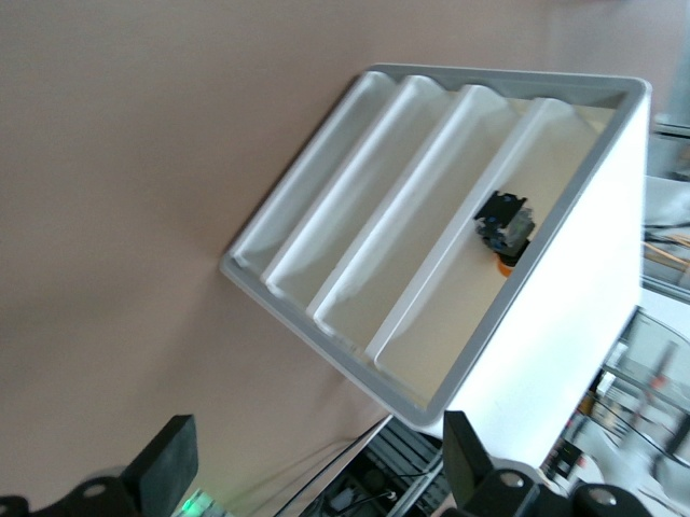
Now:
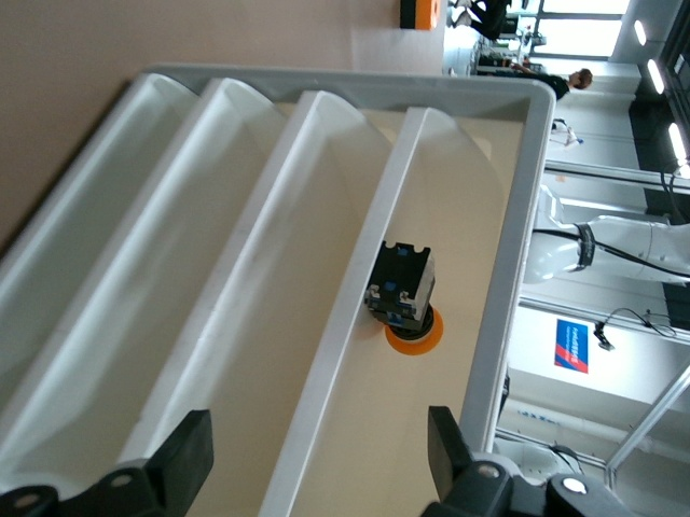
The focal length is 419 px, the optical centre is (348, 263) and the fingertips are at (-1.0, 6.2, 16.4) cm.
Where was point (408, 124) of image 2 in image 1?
[532, 110]
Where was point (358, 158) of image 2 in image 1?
[501, 133]
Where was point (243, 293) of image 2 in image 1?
[402, 214]
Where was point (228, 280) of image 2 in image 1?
[392, 203]
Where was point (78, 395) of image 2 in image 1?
[304, 260]
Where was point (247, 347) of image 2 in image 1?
[399, 249]
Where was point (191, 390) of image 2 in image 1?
[362, 263]
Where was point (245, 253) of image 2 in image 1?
[405, 189]
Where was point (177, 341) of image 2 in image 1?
[359, 234]
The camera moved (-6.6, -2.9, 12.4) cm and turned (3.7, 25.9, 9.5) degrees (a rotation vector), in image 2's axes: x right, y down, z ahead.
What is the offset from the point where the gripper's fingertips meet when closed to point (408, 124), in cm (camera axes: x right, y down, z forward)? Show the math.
In image 1: (532, 110)
Lens distortion: small
Without the rotation = (532, 110) rotated by (-3.7, -25.9, -9.5) degrees = (309, 139)
Parallax in x = 309 - 408 = -99 px
Pixels from centre = 309 - 348 = -39 px
Depth = (focal length * move right - pixels from centre * move ahead) / parallax = (419 * (-6.6) - (-39) * 12.4) / (-99) = (-2765.4 - (-483.6)) / (-99) = -2281.8 / (-99) = 23.0 cm
Right of the camera = (x - centre x) * depth / focal length = (408 - 348) * 23.0 / 419 = 3.3 cm
Down from the camera = (y - centre y) * depth / focal length = (124 - 263) * 23.0 / 419 = -7.6 cm
From the fingertips = (right, down, depth) - fingertips = (3.3, -7.6, 23.0) - (-1.0, 6.2, 16.4) = (4.3, -13.8, 6.6) cm
Is that point where the fingertips would close? no
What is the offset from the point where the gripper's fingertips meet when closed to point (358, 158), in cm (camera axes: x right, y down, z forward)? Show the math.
In image 1: (501, 133)
Lens distortion: small
Without the rotation = (501, 133) rotated by (-3.7, -25.9, -9.5) degrees = (285, 161)
Parallax in x = 285 - 358 = -73 px
Pixels from centre = 285 - 348 = -63 px
Depth = (focal length * move right - pixels from centre * move ahead) / parallax = (419 * (-6.6) - (-63) * 12.4) / (-73) = (-2765.4 - (-781.2)) / (-73) = -1984.2 / (-73) = 27.2 cm
Right of the camera = (x - centre x) * depth / focal length = (358 - 348) * 27.2 / 419 = 0.6 cm
Down from the camera = (y - centre y) * depth / focal length = (158 - 263) * 27.2 / 419 = -6.8 cm
From the fingertips = (right, down, depth) - fingertips = (0.6, -6.8, 27.2) - (-1.0, 6.2, 16.4) = (1.6, -13.0, 10.8) cm
Is that point where the fingertips would close? no
